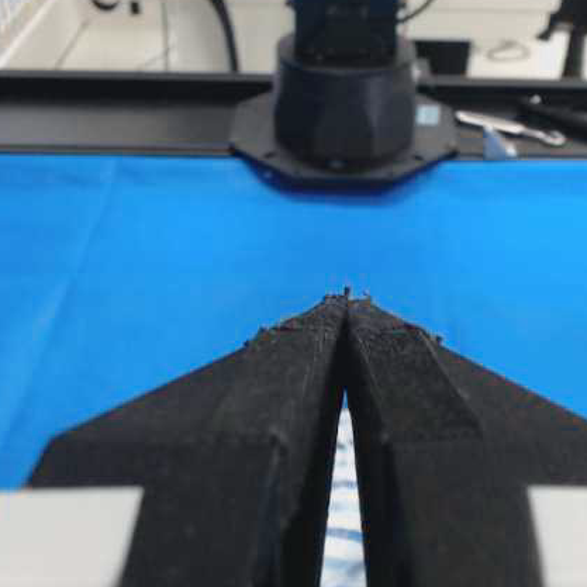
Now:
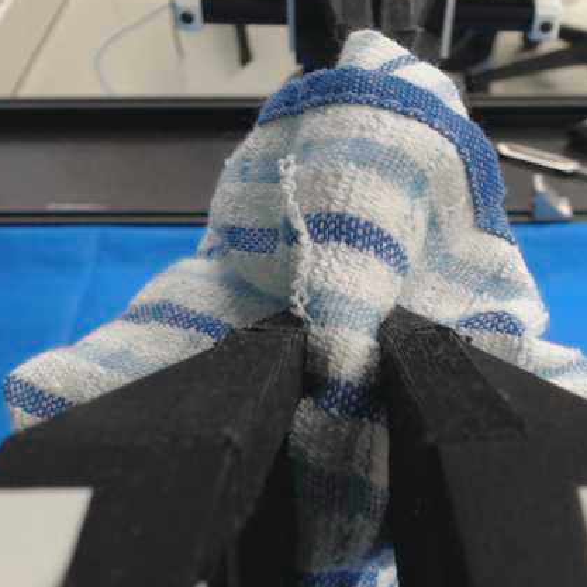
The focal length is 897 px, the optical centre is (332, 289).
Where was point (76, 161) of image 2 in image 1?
[95, 116]
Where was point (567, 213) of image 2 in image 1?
[513, 154]
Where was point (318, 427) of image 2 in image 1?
out of view
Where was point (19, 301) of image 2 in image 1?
[48, 205]
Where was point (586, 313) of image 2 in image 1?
[526, 221]
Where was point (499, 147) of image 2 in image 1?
[457, 114]
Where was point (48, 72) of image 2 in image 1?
hidden
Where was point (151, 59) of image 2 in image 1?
hidden
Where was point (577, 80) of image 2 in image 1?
hidden
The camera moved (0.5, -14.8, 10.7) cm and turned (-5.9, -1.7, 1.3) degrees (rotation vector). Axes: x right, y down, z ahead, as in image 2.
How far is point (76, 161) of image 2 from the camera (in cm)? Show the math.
Same point in image 1: (95, 116)
Lens distortion: small
With the camera's turn undone = (95, 116) rotated by (5.9, 1.7, -1.3) degrees = (113, 25)
Disparity in y = 25 - 161 = -136 px
Pixels from centre = 25 - 289 = -264 px
Depth = (focal length * move down - pixels from centre * move ahead) / disparity = (897 * (-14.8) - (-264) * 10.7) / (-136) = (-13275.6 - (-2824.8)) / (-136) = -10450.8 / (-136) = 76.8 cm
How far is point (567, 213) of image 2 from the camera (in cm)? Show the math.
Same point in image 1: (513, 154)
Lens distortion: small
With the camera's turn undone = (513, 154) rotated by (5.9, 1.7, -1.3) degrees = (541, 52)
Disparity in y = 52 - 213 = -161 px
Pixels from centre = 52 - 289 = -237 px
Depth = (focal length * move down - pixels from centre * move ahead) / disparity = (897 * (-14.8) - (-237) * 10.7) / (-161) = (-13275.6 - (-2535.9)) / (-161) = -10739.7 / (-161) = 66.7 cm
